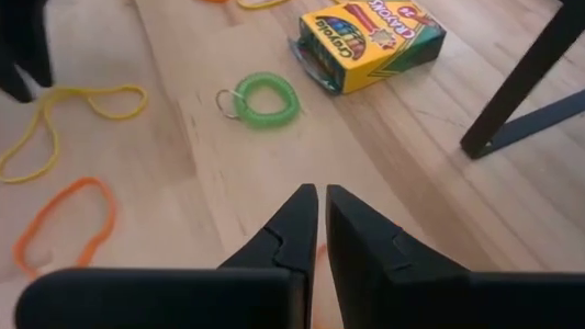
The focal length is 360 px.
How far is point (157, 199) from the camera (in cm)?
22.5
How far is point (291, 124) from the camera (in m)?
0.260
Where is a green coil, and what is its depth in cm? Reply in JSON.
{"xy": [259, 120], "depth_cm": 25.6}
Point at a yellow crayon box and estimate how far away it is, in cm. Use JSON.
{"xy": [372, 36], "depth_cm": 27.8}
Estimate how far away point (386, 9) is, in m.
0.297
